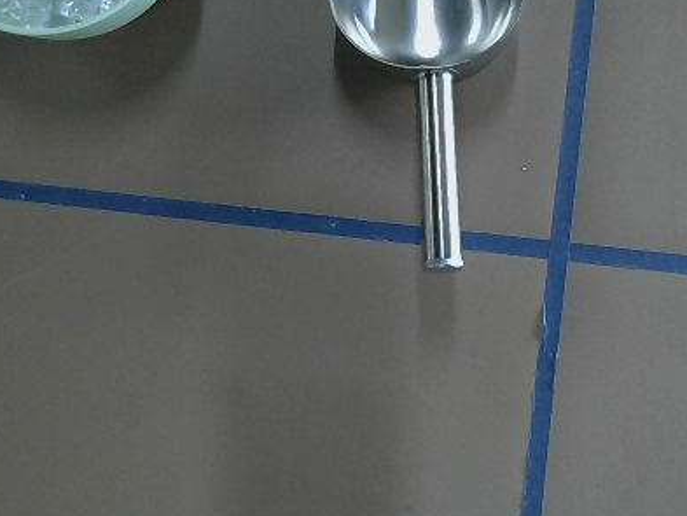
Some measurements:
[request] Say how far the point at (42,114) is from the point at (492,93).
a: 164 mm
b: 243 mm
[reply] b
[request] Looking at this photo, what's the depth of the point at (222,322)?
a: 435 mm
b: 911 mm
c: 629 mm
[reply] a
[request] Guess how far the point at (123,67) is from the lens.
a: 449 mm
b: 677 mm
[reply] a
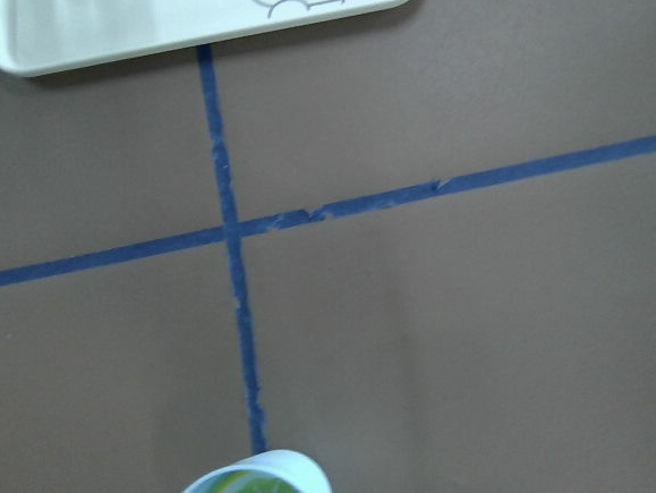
[request] Say how far the point at (74,380) is from the point at (254,439).
a: 338 mm
b: 238 mm
c: 168 mm
d: 118 mm
[reply] d
[request] Looking at this photo, what's the depth of the point at (401,47)?
a: 579 mm
b: 336 mm
[reply] b
[request] Guess how far the point at (254,439) is from the lens.
a: 308 mm
b: 639 mm
[reply] a
